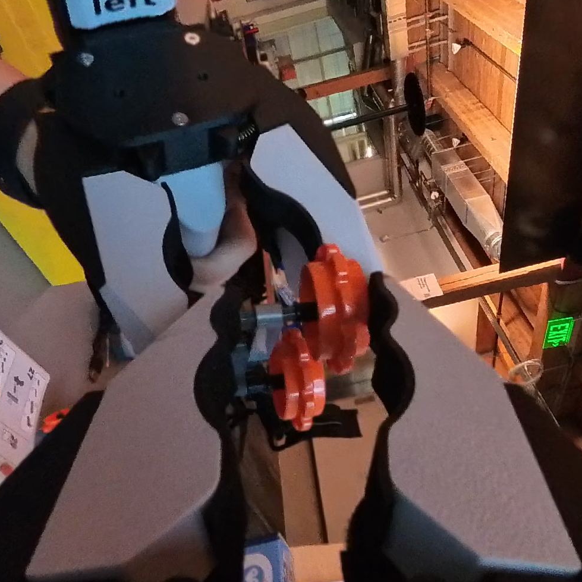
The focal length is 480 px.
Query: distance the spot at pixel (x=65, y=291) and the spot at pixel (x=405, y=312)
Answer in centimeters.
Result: approximately 59.4 cm
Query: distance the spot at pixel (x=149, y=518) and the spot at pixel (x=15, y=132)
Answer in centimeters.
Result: approximately 22.6 cm
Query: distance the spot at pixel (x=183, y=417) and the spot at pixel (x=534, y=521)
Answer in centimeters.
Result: approximately 5.9 cm
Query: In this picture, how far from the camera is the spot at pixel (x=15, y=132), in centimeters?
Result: approximately 23.7 cm
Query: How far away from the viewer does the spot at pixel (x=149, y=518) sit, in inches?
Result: approximately 2.6 in
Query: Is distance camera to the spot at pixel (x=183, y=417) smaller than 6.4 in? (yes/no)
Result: yes
